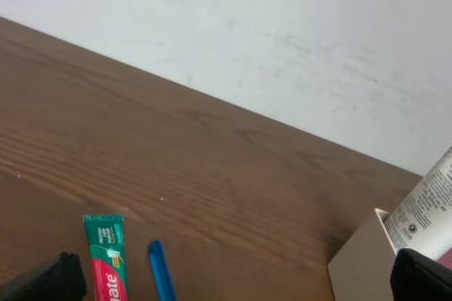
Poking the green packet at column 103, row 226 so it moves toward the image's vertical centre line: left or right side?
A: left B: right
A
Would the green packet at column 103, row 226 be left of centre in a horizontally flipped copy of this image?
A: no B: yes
A
